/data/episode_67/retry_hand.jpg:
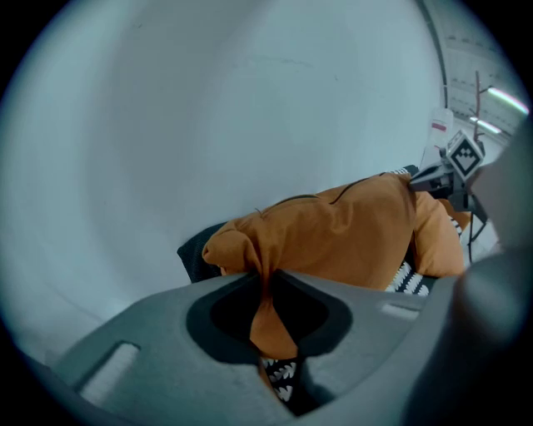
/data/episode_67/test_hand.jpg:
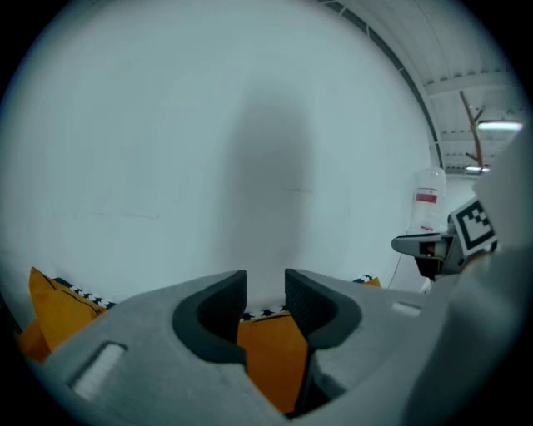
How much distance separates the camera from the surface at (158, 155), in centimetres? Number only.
20.7
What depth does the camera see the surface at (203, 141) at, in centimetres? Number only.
23.2
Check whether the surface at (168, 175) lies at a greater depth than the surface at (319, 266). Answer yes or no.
No.
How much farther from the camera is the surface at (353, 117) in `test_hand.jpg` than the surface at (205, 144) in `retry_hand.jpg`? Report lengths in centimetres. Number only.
17.7
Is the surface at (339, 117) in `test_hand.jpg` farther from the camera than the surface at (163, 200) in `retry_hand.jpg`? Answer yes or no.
Yes.
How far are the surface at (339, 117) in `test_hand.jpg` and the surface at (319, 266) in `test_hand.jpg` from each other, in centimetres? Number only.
49.8
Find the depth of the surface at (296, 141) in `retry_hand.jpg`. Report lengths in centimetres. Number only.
22.4
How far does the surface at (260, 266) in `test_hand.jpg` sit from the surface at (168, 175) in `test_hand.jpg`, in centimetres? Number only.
30.4
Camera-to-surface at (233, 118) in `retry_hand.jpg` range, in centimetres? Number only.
16.3
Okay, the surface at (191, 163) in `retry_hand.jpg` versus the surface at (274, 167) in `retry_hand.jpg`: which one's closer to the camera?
surface at (191, 163) in `retry_hand.jpg`
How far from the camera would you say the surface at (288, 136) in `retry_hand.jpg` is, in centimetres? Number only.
21.2
